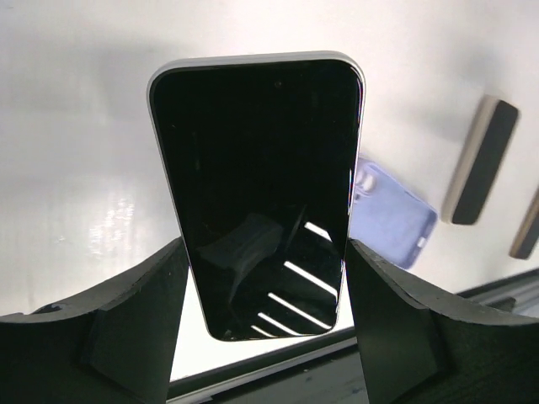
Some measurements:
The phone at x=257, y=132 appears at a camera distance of 11 cm.
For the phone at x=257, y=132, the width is 7 cm.
